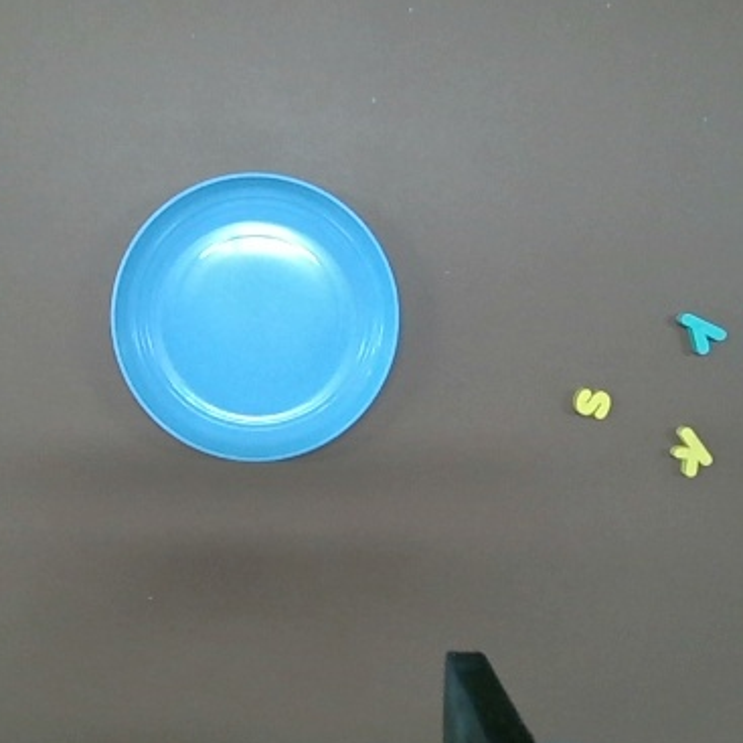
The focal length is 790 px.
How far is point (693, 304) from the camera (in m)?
0.556
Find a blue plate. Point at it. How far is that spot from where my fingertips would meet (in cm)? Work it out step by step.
Where the fingertips would meet: pixel (216, 669), depth ~ 16.4 cm
Blue plate: pixel (256, 316), depth ~ 55.5 cm
Forward = object depth - fingertip depth = 55.5 - 16.4 = 39.1 cm
Right of the fingertips ~ 0.4 cm
Down from the fingertips ~ -10.2 cm
Distance = sqrt(forward**2 + right**2 + down**2) = sqrt(39.1**2 + 0.4**2 + (-10.2)**2) = 40.4 cm
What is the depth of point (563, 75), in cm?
54.0
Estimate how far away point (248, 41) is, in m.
0.540
